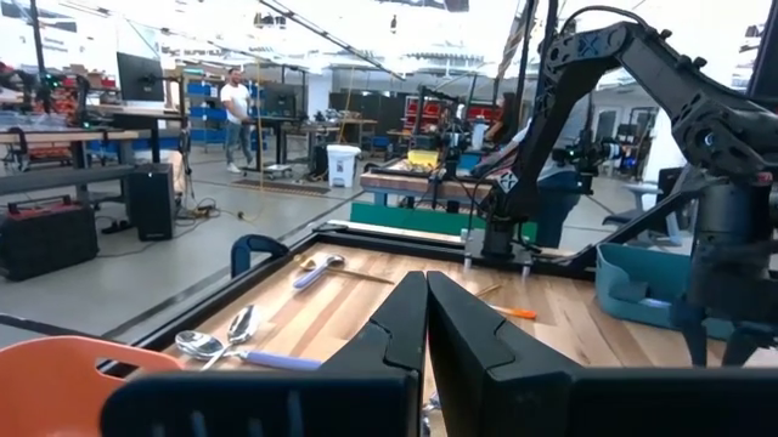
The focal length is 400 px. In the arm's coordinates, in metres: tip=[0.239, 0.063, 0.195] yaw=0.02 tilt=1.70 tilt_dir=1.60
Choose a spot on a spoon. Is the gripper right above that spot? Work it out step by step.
Spoon: pixel (198, 345)
Going straight down, the gripper lands: below the picture
Error right in the picture ≈ -0.204 m
Error up in the picture ≈ 0.273 m
Picture right, in the arm's axes = (cos(yaw), sin(yaw)) = (cos(0.02), sin(0.02)) = (1.000, 0.020)
Picture up, in the arm's axes = (-sin(yaw), cos(yaw)) = (-0.020, 1.000)
Move = error right × picture right + error up × picture up = -0.204 × (1.000, 0.020) + 0.273 × (-0.020, 1.000) = (-0.209, 0.269) m
Target = tip + move = (0.239, 0.063) + (-0.209, 0.269) = (0.030, 0.332) m
Distance to move = √((-0.209)² + 0.269²) = 0.341 m
Lined up (within 0.02 m)? 0.341 ≥ 0.02, so no
